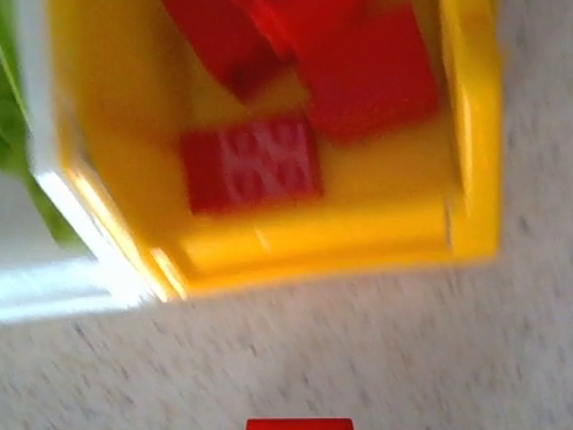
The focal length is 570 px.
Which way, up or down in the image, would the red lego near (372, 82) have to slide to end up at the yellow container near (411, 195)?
down
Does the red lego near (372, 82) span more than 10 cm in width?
nope
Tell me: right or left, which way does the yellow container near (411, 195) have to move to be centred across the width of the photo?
left
